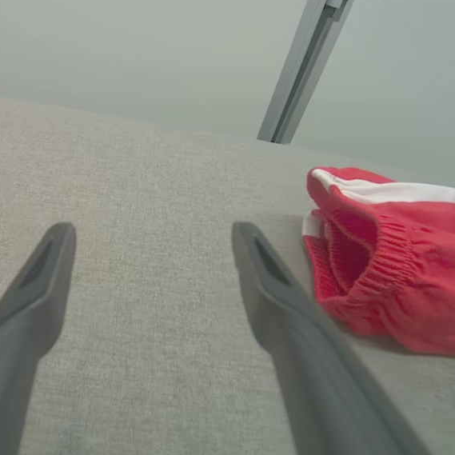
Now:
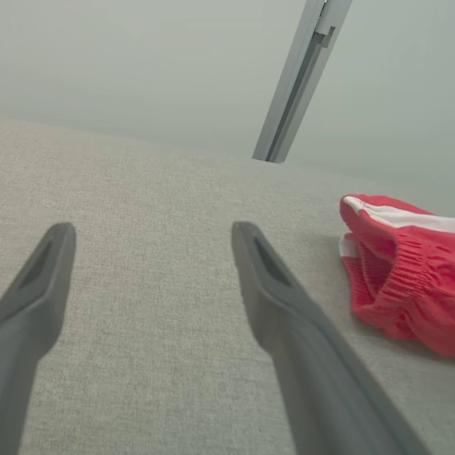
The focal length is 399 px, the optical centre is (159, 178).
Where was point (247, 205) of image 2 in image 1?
[255, 191]
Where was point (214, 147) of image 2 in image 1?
[217, 127]
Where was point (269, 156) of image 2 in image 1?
[276, 134]
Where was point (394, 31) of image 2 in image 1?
[410, 4]
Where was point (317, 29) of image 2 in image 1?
[329, 2]
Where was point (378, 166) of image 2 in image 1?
[387, 148]
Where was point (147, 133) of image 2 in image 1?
[147, 112]
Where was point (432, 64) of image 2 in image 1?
[448, 40]
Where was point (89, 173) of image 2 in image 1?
[84, 155]
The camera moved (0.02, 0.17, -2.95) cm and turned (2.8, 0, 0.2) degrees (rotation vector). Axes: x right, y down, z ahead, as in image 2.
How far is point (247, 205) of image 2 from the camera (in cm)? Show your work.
Same point in image 1: (255, 191)
Lens distortion: small
With the camera's turn undone = (255, 191) rotated by (-2.8, 0, -0.2) degrees = (255, 210)
Disparity in x = 255 - 247 = 8 px, too small to triangulate
Depth by eye ≈ 35.5 cm
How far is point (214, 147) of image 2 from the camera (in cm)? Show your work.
Same point in image 1: (217, 127)
Lens distortion: small
With the camera's turn undone = (217, 127) rotated by (-2.8, 0, -0.2) degrees = (217, 147)
Disparity in x = 217 - 214 = 3 px, too small to triangulate
Depth by eye ≈ 77.3 cm
